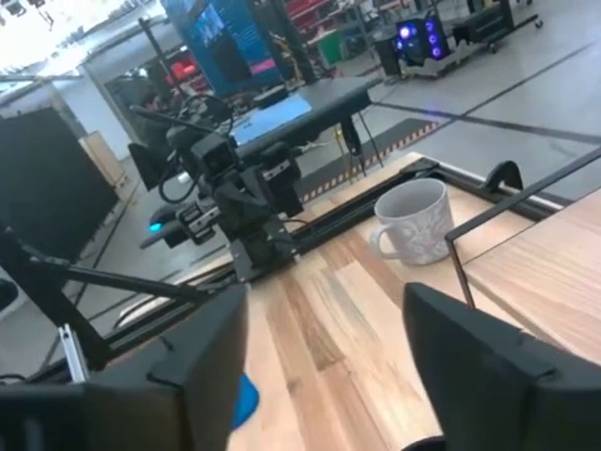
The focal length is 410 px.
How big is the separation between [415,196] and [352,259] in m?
0.150

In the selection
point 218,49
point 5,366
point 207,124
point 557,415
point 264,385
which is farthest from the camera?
point 5,366

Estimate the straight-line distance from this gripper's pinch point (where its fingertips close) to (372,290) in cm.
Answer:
50.7

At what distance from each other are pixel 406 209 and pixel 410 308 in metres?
0.544

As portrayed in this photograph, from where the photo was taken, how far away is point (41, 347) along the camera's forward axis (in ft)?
10.159

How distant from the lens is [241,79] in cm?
111.9

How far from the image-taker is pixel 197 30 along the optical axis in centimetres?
118.8

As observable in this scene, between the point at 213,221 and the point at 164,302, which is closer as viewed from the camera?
the point at 213,221

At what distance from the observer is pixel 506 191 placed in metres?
0.642

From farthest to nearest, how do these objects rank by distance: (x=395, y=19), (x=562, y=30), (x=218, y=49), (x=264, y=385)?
(x=395, y=19)
(x=562, y=30)
(x=218, y=49)
(x=264, y=385)

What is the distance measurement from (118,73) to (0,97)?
1.164m

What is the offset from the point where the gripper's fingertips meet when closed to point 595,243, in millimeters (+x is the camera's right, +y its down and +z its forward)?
(205, -6, 187)

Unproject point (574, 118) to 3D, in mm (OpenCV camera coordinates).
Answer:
(1705, -668, 2574)

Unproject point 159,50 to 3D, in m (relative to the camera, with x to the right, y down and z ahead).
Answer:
(-1.498, -1.854, 4.256)

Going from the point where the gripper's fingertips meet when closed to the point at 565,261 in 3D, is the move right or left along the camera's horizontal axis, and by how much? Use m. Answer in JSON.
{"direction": "right", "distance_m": 0.182}

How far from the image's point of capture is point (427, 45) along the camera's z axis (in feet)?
14.502

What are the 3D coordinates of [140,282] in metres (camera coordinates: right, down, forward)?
(-0.293, 0.104, 0.732)

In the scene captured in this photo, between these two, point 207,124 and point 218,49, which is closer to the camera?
point 207,124

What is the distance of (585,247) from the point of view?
297 millimetres

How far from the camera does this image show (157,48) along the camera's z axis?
166.88 inches

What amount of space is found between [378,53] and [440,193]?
16.252ft

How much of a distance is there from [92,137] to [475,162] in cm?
389.1

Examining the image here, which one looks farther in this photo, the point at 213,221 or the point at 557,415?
the point at 213,221

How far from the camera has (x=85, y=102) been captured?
4252 mm

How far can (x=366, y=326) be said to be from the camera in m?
0.545

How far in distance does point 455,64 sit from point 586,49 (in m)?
1.386

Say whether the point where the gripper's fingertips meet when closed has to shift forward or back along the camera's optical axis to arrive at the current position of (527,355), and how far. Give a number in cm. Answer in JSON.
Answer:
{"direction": "back", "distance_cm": 4.3}
